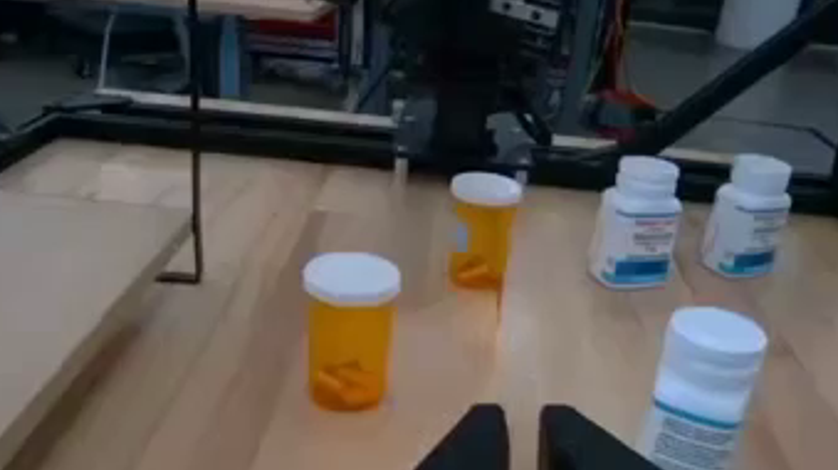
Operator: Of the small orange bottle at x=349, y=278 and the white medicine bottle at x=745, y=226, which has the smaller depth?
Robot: The small orange bottle.
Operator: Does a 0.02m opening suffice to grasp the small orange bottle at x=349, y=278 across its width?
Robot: No.
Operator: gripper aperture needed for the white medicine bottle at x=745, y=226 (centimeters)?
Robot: 4.9cm.
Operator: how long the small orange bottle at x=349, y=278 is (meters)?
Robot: 0.075m.
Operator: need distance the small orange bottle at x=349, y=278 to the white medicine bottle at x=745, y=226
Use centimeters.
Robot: 32.7cm.
